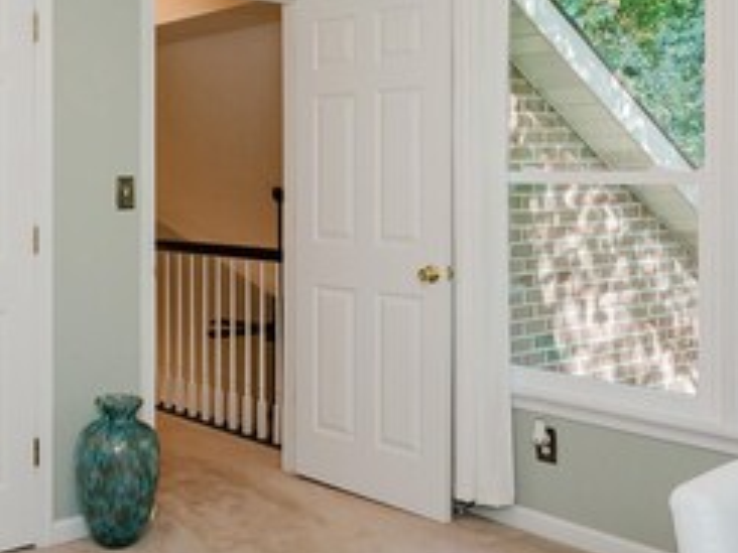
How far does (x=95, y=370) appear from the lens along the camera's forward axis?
11.8 feet

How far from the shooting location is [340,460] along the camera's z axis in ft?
13.7

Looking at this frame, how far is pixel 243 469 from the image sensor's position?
441 cm

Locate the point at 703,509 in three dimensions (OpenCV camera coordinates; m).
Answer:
(0.45, 0.31, 1.54)

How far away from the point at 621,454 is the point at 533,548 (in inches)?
17.6

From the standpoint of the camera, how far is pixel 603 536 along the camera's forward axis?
3.67 metres

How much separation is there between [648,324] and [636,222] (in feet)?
1.14

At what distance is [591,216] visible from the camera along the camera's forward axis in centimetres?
369

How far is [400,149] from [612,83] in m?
0.79

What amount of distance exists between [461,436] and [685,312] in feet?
2.97

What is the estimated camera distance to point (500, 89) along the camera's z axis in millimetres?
3696

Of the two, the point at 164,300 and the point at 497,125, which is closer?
the point at 497,125

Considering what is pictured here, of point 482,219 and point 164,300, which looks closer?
point 482,219

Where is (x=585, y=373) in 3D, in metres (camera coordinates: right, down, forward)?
(0.73, 0.32, 3.74)

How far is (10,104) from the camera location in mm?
3233

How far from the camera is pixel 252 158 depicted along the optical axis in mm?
5827

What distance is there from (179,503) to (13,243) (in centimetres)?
127

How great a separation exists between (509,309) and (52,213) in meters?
1.71

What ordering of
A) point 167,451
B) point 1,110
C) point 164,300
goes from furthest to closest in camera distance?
point 164,300
point 167,451
point 1,110

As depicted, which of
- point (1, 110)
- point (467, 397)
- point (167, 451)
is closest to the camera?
point (1, 110)

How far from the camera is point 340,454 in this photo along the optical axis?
4.18m

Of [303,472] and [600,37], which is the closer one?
[600,37]

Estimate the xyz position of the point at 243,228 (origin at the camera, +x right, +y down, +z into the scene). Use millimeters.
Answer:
(-805, -310, 6178)
